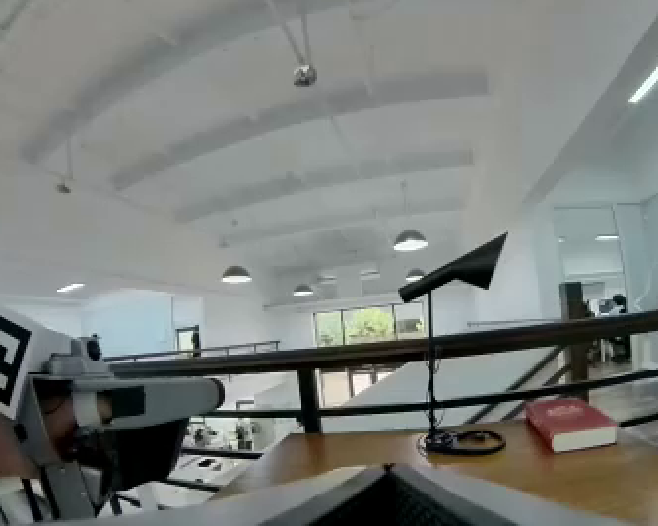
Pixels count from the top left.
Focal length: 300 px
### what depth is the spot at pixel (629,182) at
280 cm

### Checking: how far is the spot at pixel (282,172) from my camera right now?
511 cm

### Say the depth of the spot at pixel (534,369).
197 cm

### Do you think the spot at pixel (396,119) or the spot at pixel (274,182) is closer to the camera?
the spot at pixel (396,119)

